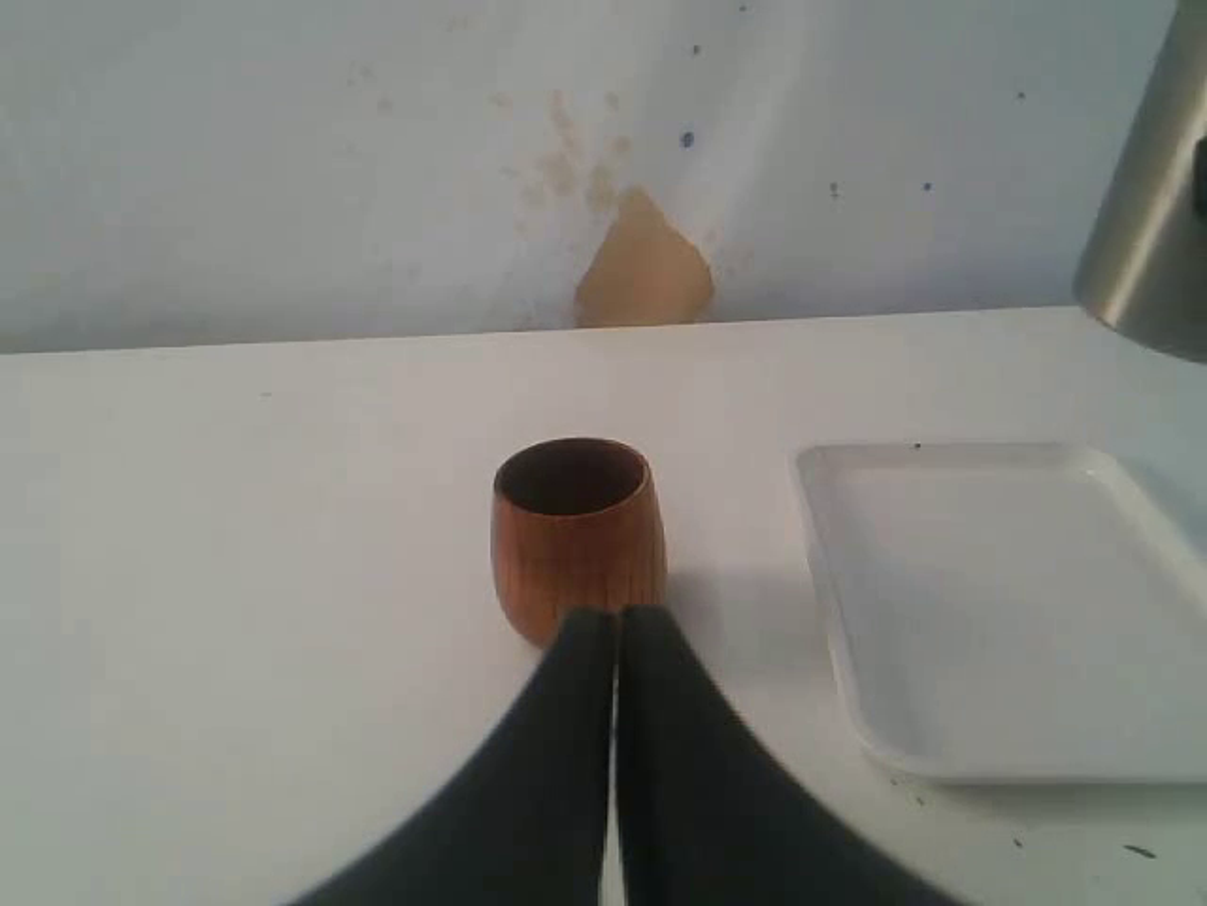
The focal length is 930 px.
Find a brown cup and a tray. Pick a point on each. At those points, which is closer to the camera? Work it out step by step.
Brown cup: pixel (579, 533), depth: about 36.0 cm
Tray: pixel (1002, 606), depth: about 42.2 cm
Compare the depths: 36.0 < 42.2
Closer: brown cup
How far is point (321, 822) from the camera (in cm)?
34.1
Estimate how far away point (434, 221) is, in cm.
75.6
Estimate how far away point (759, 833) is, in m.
0.068
